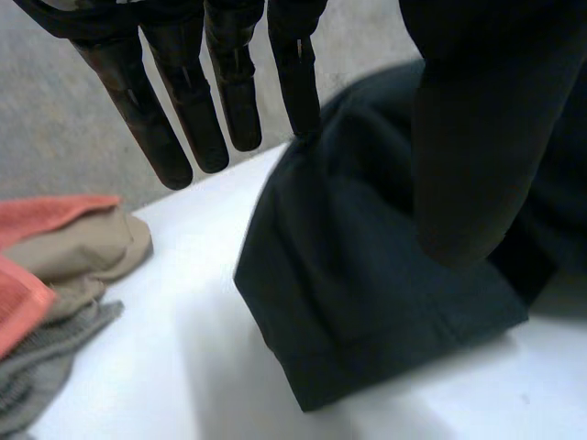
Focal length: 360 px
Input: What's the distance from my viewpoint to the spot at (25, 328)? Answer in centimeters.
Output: It's 24.7 cm away.
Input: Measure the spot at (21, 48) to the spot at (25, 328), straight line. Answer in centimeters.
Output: About 47.1 cm, straight-line.
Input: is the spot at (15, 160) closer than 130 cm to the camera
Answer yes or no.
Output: yes
